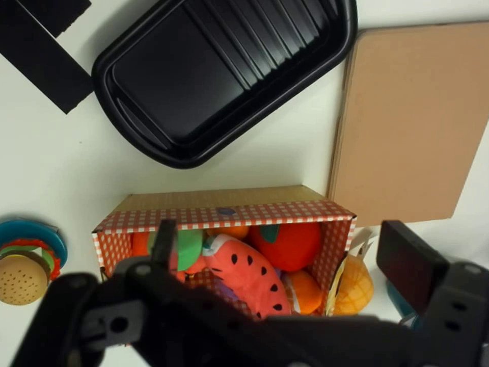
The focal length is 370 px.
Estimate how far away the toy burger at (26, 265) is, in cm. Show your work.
Actual size ≈ 10.1 cm
Opposite edges: (24, 219), (29, 303)
Size in pixels = √((29 − 24)² + (303 − 219)²) = 84 px
Distance = focal length × actual size / size in pixels = 370 × 10.1 / 84 = 44.5 cm
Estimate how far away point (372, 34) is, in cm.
38.2
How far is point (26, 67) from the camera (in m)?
0.377
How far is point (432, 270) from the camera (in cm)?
12.3
